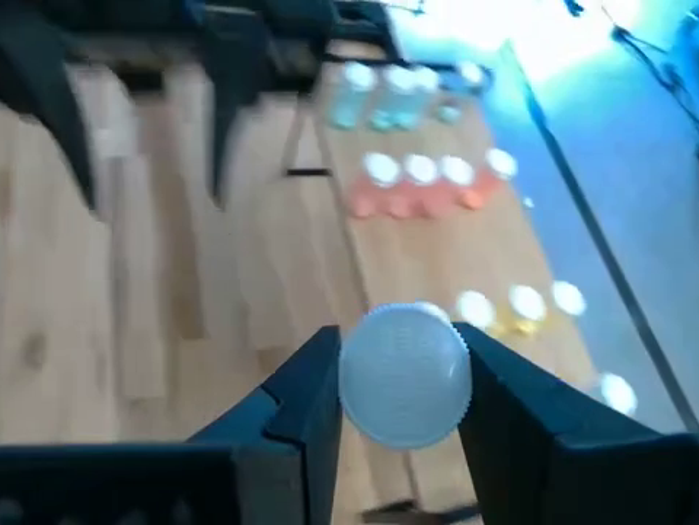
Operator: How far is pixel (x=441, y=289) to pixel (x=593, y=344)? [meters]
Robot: 1.561
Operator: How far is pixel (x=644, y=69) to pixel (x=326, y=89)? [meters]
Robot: 3.018
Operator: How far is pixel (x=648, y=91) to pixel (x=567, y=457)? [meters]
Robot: 3.227
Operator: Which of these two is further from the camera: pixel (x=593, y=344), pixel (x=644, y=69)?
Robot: pixel (x=644, y=69)
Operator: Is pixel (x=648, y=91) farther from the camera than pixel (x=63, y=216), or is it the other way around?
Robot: pixel (x=648, y=91)
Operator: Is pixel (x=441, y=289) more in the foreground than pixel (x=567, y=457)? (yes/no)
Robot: no
